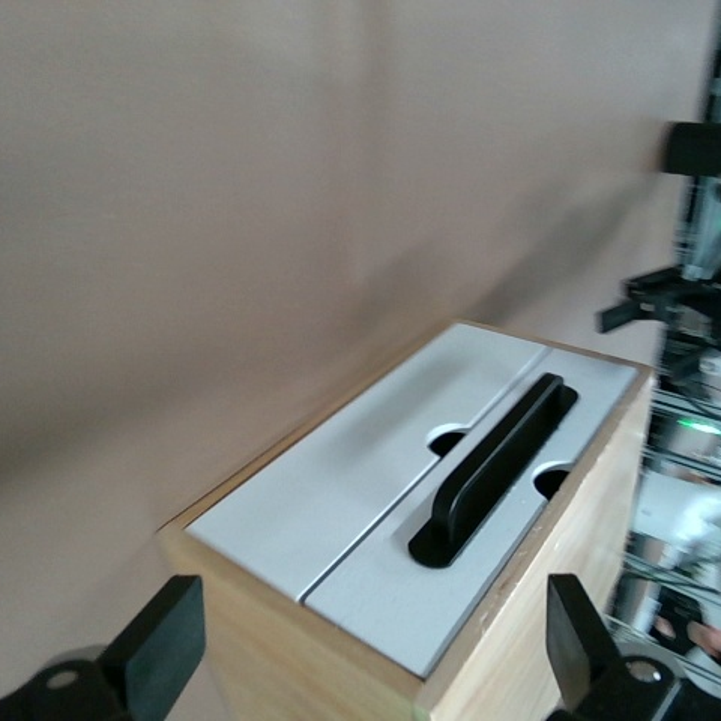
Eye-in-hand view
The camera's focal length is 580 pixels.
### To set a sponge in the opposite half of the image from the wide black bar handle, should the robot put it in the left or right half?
Left

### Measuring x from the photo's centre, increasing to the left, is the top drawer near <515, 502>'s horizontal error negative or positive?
Negative

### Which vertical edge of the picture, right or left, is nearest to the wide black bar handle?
Right

